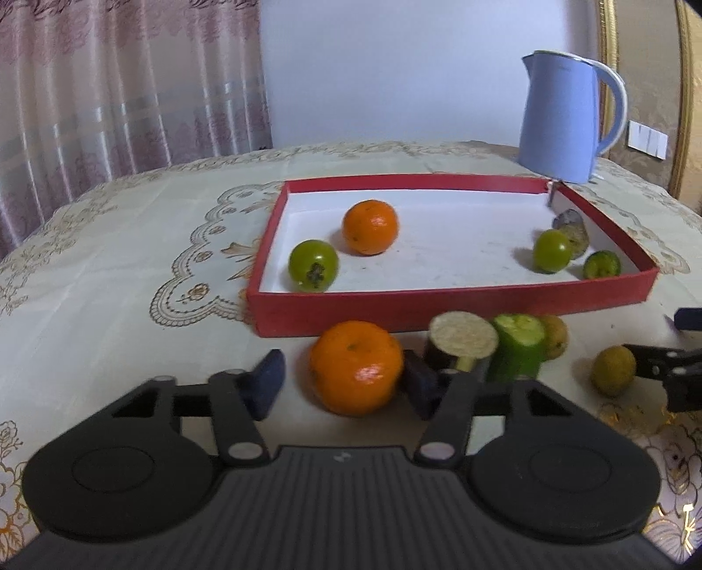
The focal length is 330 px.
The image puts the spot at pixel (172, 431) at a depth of 6.2 centimeters.
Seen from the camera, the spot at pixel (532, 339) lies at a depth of 13.6 centimeters.
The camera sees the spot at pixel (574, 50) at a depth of 67.0 centimeters.
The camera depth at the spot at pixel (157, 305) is 21.7 centimeters.
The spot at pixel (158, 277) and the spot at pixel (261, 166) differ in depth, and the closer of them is the spot at pixel (158, 277).
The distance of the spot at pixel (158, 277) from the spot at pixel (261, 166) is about 30.2 centimeters.
